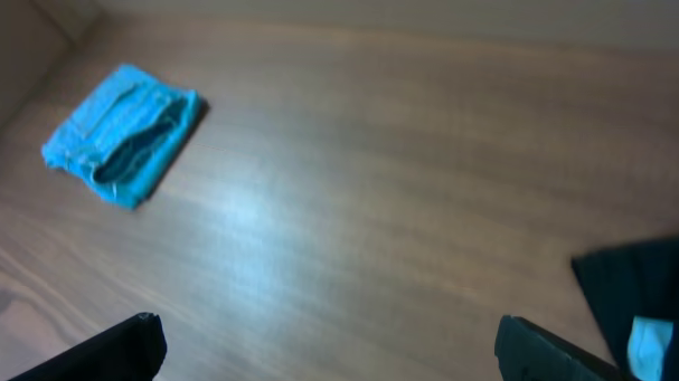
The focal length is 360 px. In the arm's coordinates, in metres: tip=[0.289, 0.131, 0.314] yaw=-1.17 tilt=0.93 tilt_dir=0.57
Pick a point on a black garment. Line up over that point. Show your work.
Black garment: at (635, 275)
Spot straight below the gripper: (397, 375)
Gap right in the picture ~ 0.239 m
Gap up in the picture ~ 0.088 m
Picture right, in the arm's axes = (cos(yaw), sin(yaw)) = (cos(-1.17), sin(-1.17)) = (0.390, -0.921)
Picture up, in the arm's axes = (-sin(yaw), cos(yaw)) = (0.921, 0.390)
Move = gap right * picture right + gap up * picture up = 0.239 * (0.390, -0.921) + 0.088 * (0.921, 0.390) = (0.174, -0.186) m
New position = tip + move = (0.289, 0.131) + (0.174, -0.186) = (0.463, -0.055) m
Length of the move = sqrt(0.174**2 + (-0.186)**2) = 0.255 m
Lined up before the move (within 0.02 m)? 0.255 >= 0.02, so no
